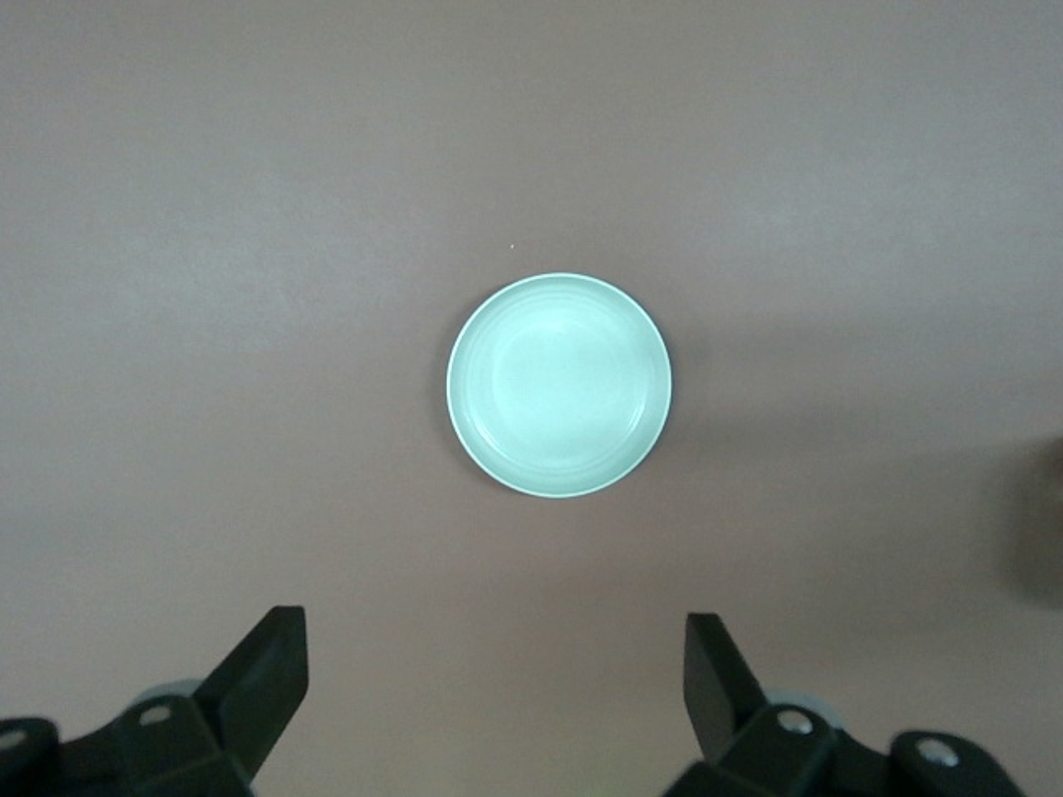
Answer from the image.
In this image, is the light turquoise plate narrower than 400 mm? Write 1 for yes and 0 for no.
1

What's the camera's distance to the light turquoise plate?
538 mm

